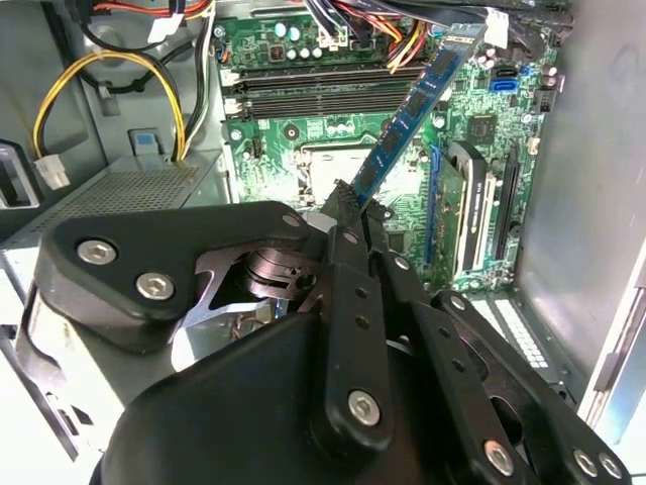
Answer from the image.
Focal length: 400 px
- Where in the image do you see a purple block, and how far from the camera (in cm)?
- I can't answer that: there isn't a purple block in the photo.
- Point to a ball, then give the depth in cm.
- I don't see a ball.
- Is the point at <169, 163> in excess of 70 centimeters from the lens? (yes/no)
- no
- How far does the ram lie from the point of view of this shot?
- 15.8 centimeters
